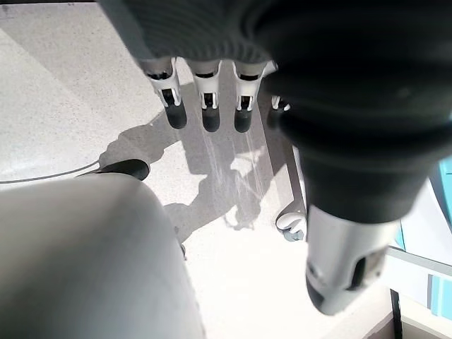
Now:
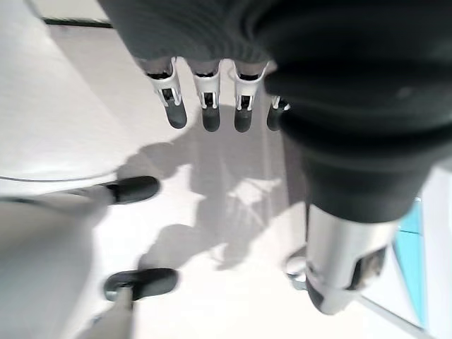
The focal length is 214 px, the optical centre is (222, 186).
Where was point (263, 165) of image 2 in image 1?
[245, 133]
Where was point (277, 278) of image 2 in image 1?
[270, 235]
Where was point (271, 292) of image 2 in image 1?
[267, 248]
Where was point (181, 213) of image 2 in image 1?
[174, 192]
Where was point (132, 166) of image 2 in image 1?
[114, 151]
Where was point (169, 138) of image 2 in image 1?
[149, 120]
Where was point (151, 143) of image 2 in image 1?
[130, 126]
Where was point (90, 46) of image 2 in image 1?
[41, 25]
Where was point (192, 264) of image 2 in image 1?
[193, 237]
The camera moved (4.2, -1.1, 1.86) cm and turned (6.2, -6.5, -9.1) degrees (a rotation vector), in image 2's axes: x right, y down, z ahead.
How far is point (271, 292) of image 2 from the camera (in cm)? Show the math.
In image 1: (267, 248)
Lens distortion: small
With the camera's turn undone = (267, 248) rotated by (-6.2, 6.5, 9.1) degrees = (282, 285)
Disparity in x = 282 − 271 = 11 px
Pixels from centre = 282 − 222 = 60 px
Depth = (focal length × move right − pixels from centre × move ahead) / disparity = (214 × 4.2 − 60 × 1.86) / 11 = (898.8 − 111.6) / 11 = 787.2 / 11 = 71.6 cm
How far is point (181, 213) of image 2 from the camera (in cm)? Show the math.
In image 1: (174, 192)
Lens distortion: small
With the camera's turn undone = (174, 192) rotated by (-6.2, 6.5, 9.1) degrees = (196, 209)
Disparity in x = 196 − 181 = 15 px
Pixels from centre = 196 − 222 = -26 px
Depth = (focal length × move right − pixels from centre × move ahead) / disparity = (214 × 4.2 − (-26) × 1.86) / 15 = (898.8 − (-48.36)) / 15 = 947.16 / 15 = 63.1 cm
